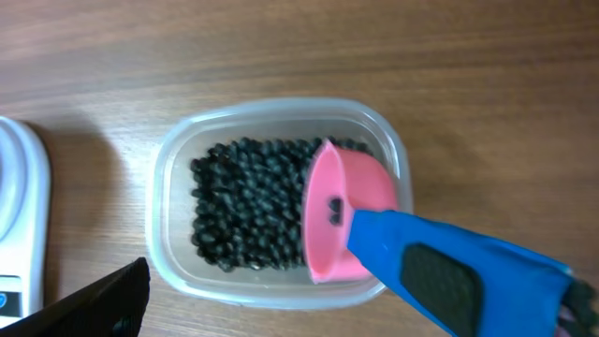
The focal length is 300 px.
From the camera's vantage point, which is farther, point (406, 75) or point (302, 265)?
point (406, 75)

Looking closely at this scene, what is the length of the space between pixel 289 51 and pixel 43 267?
31.4 centimetres

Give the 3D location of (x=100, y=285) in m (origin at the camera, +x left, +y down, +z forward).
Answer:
(0.048, 0.029, 0.074)

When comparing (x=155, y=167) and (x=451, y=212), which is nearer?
(x=155, y=167)

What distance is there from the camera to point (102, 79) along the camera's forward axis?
312mm

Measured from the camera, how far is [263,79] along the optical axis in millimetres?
268

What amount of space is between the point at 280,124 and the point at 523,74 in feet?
0.596

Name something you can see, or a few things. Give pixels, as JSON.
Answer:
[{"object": "pink scoop", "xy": [342, 220]}]

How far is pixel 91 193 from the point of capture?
0.298 meters

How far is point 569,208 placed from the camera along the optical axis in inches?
7.94

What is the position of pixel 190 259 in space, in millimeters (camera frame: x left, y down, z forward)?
(71, 61, 202)

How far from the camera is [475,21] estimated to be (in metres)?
0.231

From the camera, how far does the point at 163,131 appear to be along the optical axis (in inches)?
11.27

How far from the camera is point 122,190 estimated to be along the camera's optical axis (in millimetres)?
290

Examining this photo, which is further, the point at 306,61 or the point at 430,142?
the point at 306,61

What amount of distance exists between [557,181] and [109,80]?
1.302ft

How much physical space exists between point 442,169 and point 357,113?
96 millimetres

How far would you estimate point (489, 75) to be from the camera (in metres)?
0.224
